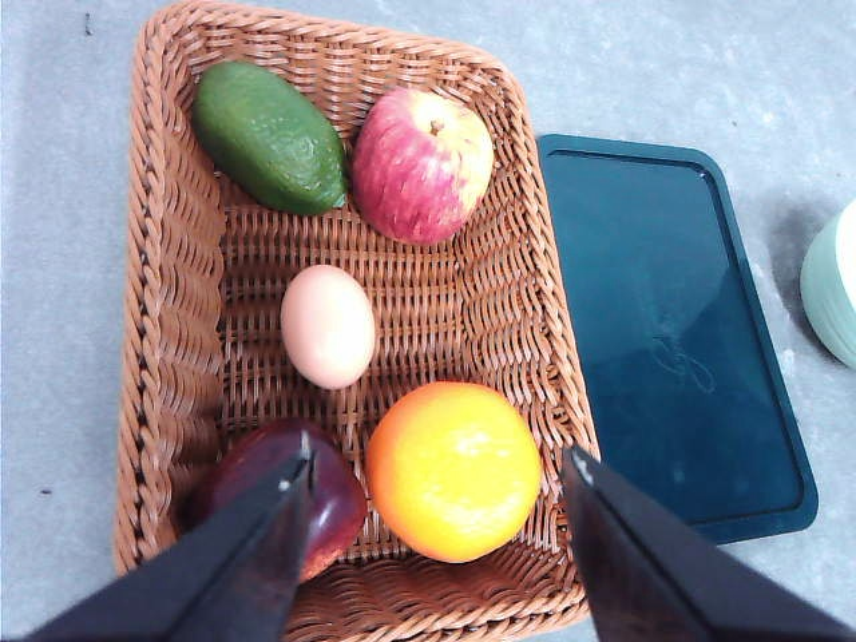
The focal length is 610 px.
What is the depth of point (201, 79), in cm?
29.3
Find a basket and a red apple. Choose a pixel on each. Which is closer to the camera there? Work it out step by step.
Basket: pixel (471, 308), depth ≈ 34.2 cm
Red apple: pixel (423, 154), depth ≈ 28.5 cm
Compare the depths: 28.5 < 34.2
Answer: red apple
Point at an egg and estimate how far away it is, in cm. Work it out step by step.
Position in the image: (325, 314)
Opposite edges: (328, 265), (328, 388)
Apparent span = 388 − 265 = 123 px
True span ≈ 5.9 cm
Depth = focal length × true span ÷ apparent span = 610 × 5.9 ÷ 123 = 29.3 cm
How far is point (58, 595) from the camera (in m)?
0.250
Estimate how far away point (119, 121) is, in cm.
32.7
